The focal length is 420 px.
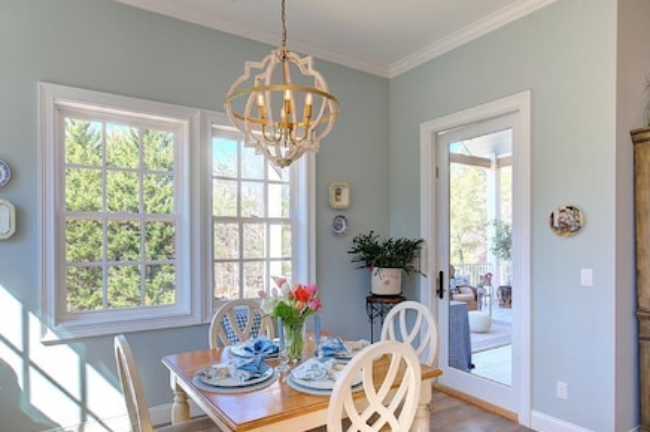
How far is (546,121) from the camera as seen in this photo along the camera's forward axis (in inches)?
122

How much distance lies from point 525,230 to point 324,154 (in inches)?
70.8

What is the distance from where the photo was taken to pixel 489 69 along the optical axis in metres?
3.49

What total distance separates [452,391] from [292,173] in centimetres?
243

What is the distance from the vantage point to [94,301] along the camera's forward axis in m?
2.87

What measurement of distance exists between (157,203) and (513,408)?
3.15 m

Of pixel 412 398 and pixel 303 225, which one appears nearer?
pixel 412 398

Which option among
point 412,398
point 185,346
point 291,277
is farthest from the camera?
point 291,277

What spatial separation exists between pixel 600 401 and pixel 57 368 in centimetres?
350

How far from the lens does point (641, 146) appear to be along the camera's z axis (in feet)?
9.27

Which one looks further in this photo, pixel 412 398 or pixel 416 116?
pixel 416 116

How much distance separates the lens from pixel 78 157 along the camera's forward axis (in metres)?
2.88

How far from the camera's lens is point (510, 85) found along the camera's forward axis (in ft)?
10.9

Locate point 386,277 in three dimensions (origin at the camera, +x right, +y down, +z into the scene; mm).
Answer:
(552, 567, 3792)

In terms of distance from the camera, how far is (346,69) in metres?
4.12

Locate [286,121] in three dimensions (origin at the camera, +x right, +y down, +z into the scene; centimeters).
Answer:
(-18, -44, 200)

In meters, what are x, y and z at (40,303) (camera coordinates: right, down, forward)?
(-1.82, 0.56, 2.57)

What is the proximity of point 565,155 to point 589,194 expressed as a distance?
316mm

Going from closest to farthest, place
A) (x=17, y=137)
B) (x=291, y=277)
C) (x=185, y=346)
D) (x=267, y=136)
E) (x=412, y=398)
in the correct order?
(x=412, y=398) < (x=267, y=136) < (x=17, y=137) < (x=185, y=346) < (x=291, y=277)

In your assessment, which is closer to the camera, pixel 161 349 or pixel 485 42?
pixel 161 349

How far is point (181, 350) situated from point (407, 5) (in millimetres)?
3122

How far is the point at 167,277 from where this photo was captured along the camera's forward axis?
3169 mm

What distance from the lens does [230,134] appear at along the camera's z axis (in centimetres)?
350
